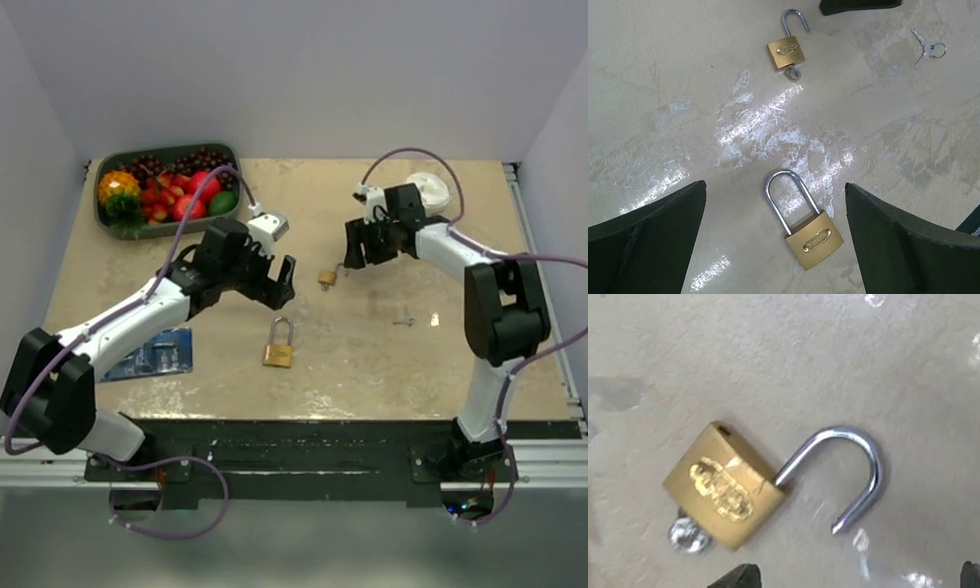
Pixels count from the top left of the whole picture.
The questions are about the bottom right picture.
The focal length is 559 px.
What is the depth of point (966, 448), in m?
0.181
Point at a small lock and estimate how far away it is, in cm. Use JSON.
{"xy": [728, 500], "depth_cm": 19.5}
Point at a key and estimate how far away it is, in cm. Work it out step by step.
Pixel: (687, 537)
Edges: (673, 523), (700, 550)
Apparent size = √((700 - 673)² + (550 - 523)²) = 38 px
True size ≈ 1.5 cm
Distance from the camera = focal length × true size / apparent size = 559 × 1.5 / 38 = 22.1 cm
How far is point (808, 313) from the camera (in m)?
0.186
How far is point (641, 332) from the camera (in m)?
0.204
